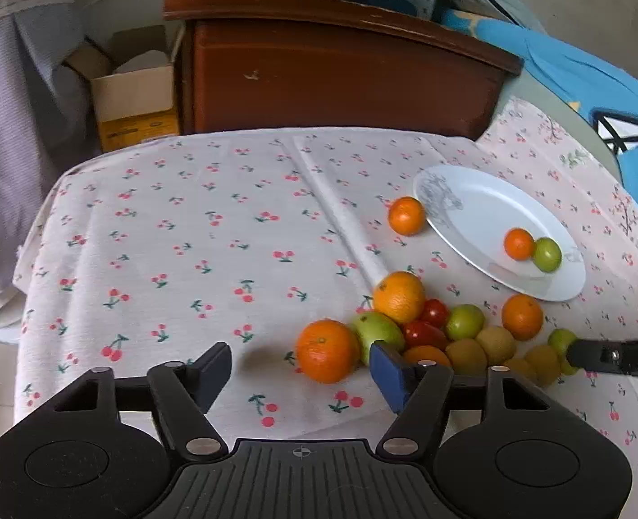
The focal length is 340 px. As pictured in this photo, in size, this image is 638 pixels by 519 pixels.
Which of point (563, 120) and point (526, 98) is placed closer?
point (563, 120)

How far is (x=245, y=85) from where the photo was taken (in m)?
0.324

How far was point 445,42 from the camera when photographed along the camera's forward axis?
33.0cm

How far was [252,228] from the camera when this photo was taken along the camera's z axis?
246 mm

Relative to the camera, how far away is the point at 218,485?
0.047 m

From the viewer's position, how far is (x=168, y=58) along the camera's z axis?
485mm

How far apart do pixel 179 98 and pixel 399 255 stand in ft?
1.238

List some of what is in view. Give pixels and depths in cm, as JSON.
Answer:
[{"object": "lone orange", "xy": [406, 216], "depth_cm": 25.6}, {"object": "brown wooden cabinet", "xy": [325, 77], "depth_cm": 34.5}, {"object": "cherry-print cloth", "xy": [212, 249], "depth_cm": 22.4}, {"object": "cardboard box", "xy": [131, 91], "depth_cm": 37.3}]

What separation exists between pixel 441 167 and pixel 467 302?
0.183m

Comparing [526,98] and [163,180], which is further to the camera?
[526,98]

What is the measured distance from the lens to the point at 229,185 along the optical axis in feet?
0.925

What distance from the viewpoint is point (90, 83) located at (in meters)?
0.344

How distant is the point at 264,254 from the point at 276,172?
0.111 metres

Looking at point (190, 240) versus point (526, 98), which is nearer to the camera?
point (190, 240)

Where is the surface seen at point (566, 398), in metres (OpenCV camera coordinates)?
(0.172, 0.094, 0.171)

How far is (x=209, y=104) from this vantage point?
0.326m

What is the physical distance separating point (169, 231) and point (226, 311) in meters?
0.086

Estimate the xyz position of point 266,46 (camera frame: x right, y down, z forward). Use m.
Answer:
(-0.052, -0.224, 0.298)
